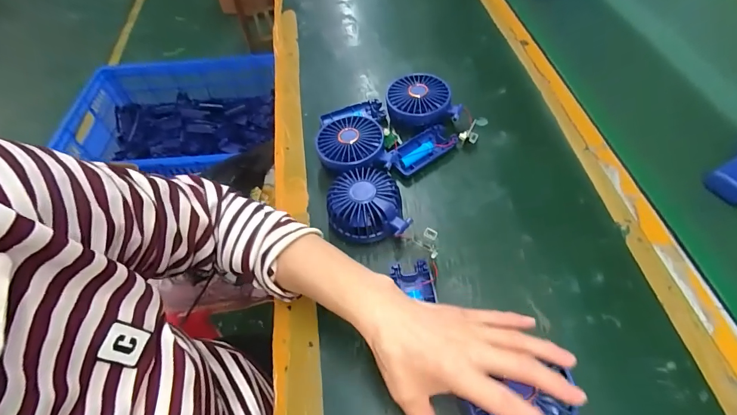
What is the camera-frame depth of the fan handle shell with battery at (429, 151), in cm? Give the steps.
Edge pixels: (397, 170), (453, 133)
Physical size across the view ≈ 8.8 cm
Size in pixels = √((453 - 397)² + (170 - 133)²) = 67 px
Focal length ≈ 390 px
Distance from the camera = focal length · physical size / size in pixels = 390 · 8.8 / 67 = 51.2 cm
